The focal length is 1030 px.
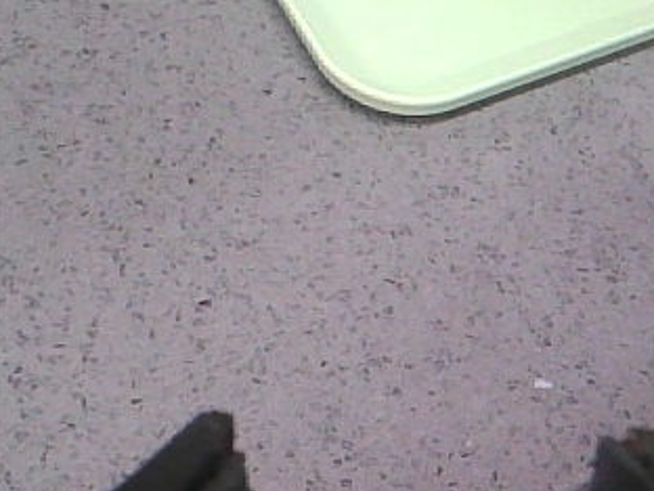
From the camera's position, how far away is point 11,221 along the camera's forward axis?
1.044 ft

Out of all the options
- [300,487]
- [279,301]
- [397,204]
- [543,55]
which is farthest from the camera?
[543,55]

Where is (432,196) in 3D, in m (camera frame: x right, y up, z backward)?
(0.034, 0.016, -0.331)

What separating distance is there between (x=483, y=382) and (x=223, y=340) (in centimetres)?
7.6

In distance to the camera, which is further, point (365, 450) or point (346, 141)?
point (346, 141)

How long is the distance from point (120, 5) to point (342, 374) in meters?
0.157

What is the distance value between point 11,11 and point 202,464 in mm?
292

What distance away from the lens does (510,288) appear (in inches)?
12.39

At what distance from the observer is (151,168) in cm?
33.1

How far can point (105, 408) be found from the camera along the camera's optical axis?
0.289 metres

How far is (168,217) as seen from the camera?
1.056 ft

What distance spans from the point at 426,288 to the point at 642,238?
7.5 cm

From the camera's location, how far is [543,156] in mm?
342

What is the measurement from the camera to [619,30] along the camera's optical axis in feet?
1.207

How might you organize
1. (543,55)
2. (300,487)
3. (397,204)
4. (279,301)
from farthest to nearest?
1. (543,55)
2. (397,204)
3. (279,301)
4. (300,487)

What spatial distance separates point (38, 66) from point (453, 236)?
14.6 cm

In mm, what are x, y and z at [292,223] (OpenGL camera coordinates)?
(-11, 7, -323)

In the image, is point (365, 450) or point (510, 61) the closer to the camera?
point (365, 450)

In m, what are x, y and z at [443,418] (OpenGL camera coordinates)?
(0.033, -0.049, -0.291)

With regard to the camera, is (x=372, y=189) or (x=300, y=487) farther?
(x=372, y=189)

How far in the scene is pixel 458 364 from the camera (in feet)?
0.985

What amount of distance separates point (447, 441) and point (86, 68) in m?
0.171

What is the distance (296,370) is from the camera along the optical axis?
0.297m
